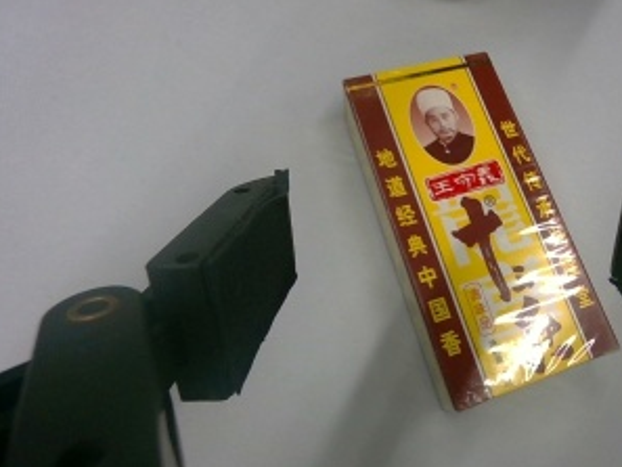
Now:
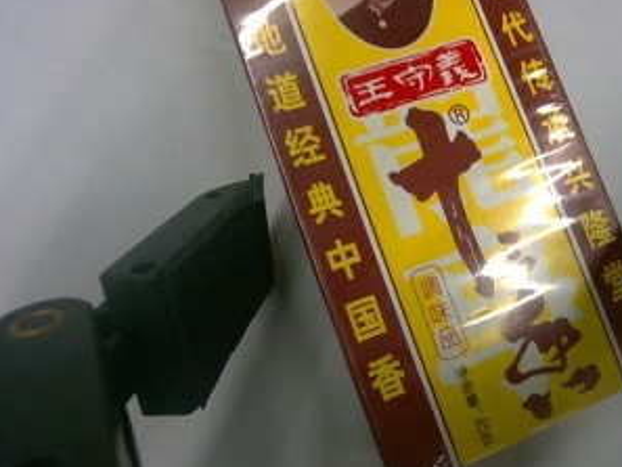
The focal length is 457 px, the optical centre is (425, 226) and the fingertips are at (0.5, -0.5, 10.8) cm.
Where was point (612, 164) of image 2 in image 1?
[583, 233]
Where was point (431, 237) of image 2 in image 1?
[475, 267]
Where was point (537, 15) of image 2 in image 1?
[533, 147]
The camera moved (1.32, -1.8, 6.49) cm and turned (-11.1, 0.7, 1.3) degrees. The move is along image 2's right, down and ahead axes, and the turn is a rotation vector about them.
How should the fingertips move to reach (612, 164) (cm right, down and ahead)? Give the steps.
In image 1: (583, 233)
Lens distortion: small
With the camera's turn undone = (583, 233) rotated by (11.1, -0.7, -1.3) degrees = (578, 140)
Disparity in x = 578 - 612 = -34 px
Pixels from centre = 578 - 425 = 153 px
Depth = (focal length · move right - pixels from centre · move ahead) / disparity = (457 · 1.32 - 153 · 6.49) / (-34) = (603.24 - 992.97) / (-34) = -389.73 / (-34) = 11.5 cm
Right of the camera = (x - centre x) · depth / focal length = (612 - 425) · 11.5 / 457 = 4.7 cm
Down from the camera = (y - centre y) · depth / focal length = (164 - 226) · 11.5 / 457 = -1.6 cm
Offset = (right, down, depth) - fingertips = (4.7, -1.6, 11.5) - (0.5, -0.5, 10.8) = (4.2, -1.1, 0.7) cm
Would the fingertips close on that exact spot? maybe
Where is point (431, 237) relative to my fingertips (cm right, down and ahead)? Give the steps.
In image 1: (475, 267)
Lens distortion: small
With the camera's turn undone = (475, 267) rotated by (11.1, -0.7, -1.3) degrees = (469, 177)
Disparity in y = 177 - 237 = -60 px
Pixels from centre = 177 - 226 = -49 px
Depth = (focal length · move down - pixels from centre · move ahead) / disparity = (457 · (-1.8) - (-49) · 6.49) / (-60) = (-822.6 - (-318.01)) / (-60) = -504.59 / (-60) = 8.4 cm
Right of the camera = (x - centre x) · depth / focal length = (431 - 425) · 8.4 / 457 = 0.1 cm
Down from the camera = (y - centre y) · depth / focal length = (237 - 226) · 8.4 / 457 = 0.2 cm
Offset = (right, down, depth) - fingertips = (0.1, 0.2, 8.4) - (0.5, -0.5, 10.8) = (-0.4, 0.7, -2.4) cm
Would the fingertips close on that exact spot? yes
